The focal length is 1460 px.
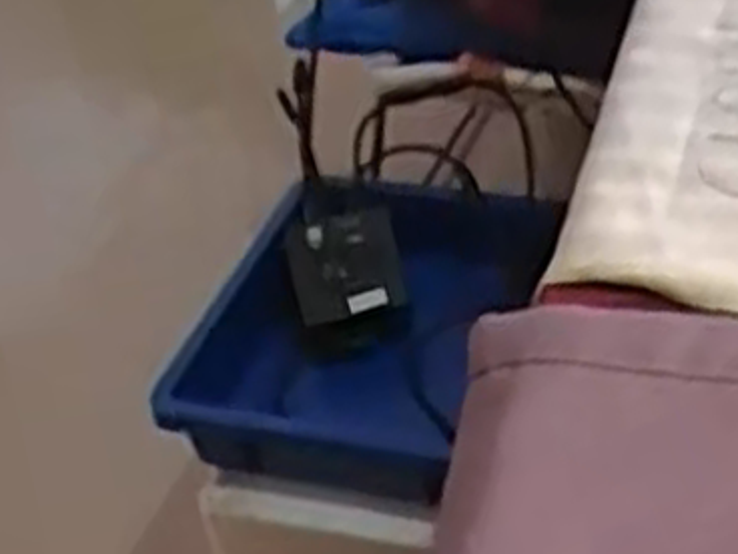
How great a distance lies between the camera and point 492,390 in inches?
21.25

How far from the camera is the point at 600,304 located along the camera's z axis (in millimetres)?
551

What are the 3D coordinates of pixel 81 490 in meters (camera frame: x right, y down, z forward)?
(-0.331, 0.248, 1.768)

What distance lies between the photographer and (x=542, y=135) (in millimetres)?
1105

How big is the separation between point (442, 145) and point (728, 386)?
61.8 cm

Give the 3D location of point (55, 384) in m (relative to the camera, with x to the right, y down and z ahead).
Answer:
(-0.352, 0.121, 1.722)

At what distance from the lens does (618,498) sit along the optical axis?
19.37 inches

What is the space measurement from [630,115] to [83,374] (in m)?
1.18

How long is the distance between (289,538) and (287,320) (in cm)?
14.9

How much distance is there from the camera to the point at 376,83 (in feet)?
3.77

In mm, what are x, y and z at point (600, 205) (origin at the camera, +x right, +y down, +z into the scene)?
(96, -29, 600)

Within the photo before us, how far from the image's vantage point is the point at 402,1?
3.859ft

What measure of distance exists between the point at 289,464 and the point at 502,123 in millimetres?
323

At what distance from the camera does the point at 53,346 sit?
1.72 meters

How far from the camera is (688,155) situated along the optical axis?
0.61 metres

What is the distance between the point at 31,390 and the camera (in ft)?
5.67

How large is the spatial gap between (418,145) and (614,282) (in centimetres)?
56.9
